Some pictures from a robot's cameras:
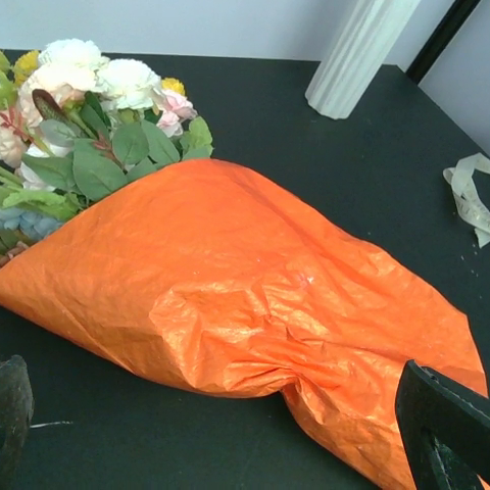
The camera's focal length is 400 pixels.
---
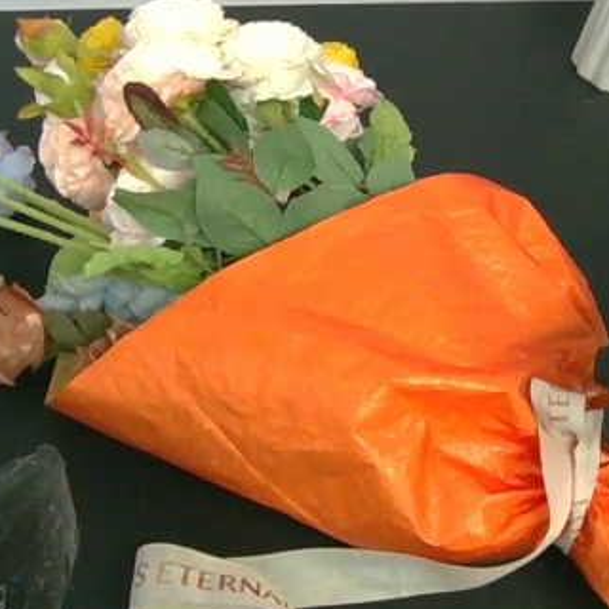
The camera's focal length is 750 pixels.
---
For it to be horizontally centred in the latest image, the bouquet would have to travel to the left.
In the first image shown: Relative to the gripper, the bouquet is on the left.
